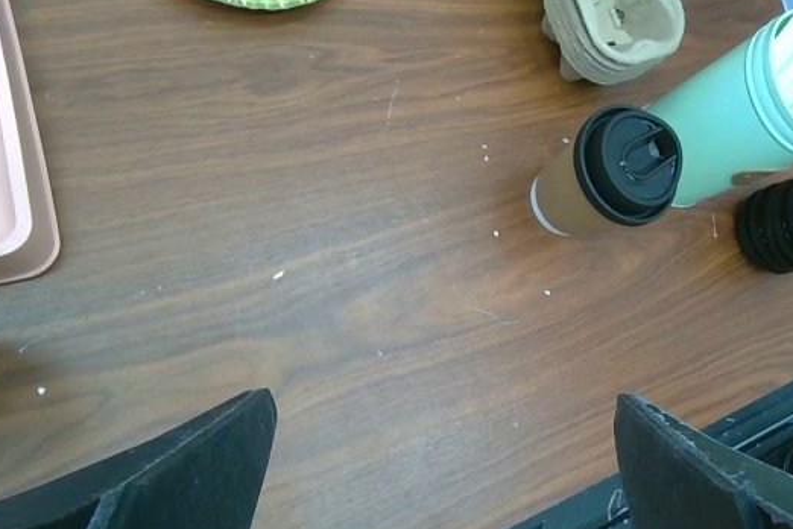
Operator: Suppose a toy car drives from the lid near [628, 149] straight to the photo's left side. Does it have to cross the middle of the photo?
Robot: Yes.
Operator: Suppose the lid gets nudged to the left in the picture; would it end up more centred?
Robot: Yes.
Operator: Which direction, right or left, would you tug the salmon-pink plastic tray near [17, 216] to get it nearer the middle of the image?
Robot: Right.
